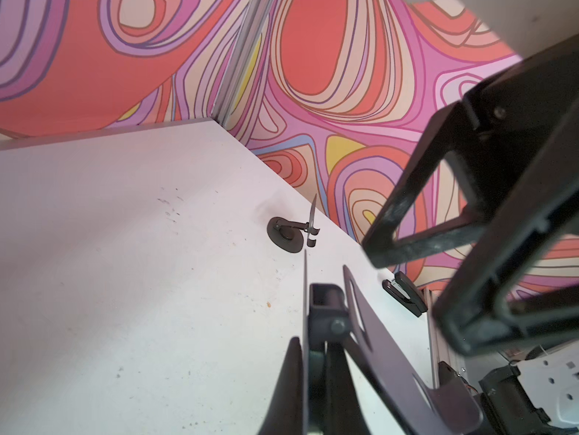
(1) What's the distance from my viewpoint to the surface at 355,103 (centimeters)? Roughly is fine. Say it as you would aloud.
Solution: fifty-six centimetres
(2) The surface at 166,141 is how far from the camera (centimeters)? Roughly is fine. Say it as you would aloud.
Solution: fifty-one centimetres
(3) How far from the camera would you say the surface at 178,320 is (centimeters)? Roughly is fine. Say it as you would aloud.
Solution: thirty centimetres
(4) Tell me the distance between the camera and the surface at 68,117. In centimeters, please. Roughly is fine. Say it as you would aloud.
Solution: forty-two centimetres
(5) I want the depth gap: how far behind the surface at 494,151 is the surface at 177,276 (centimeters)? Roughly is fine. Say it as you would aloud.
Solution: twenty-two centimetres
